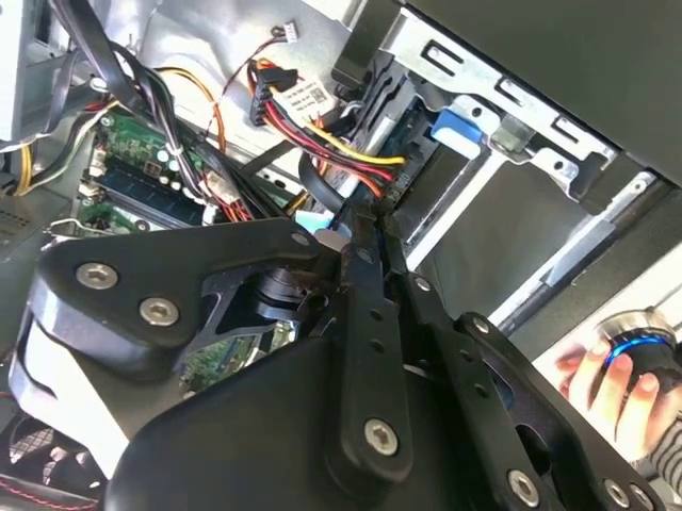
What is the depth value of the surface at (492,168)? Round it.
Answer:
About 15 cm from the camera.
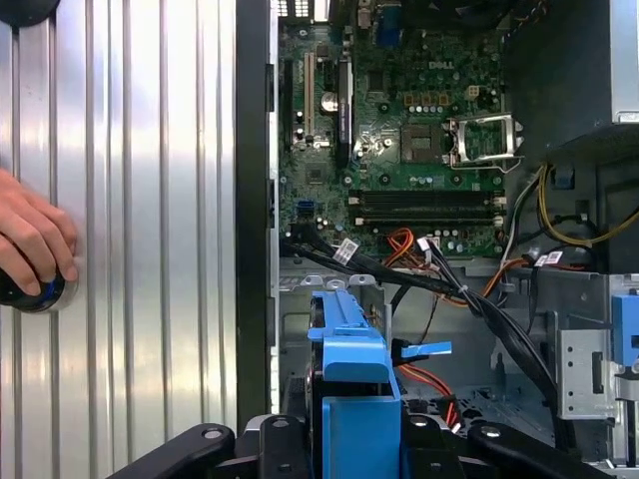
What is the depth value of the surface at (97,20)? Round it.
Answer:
About 43 cm from the camera.
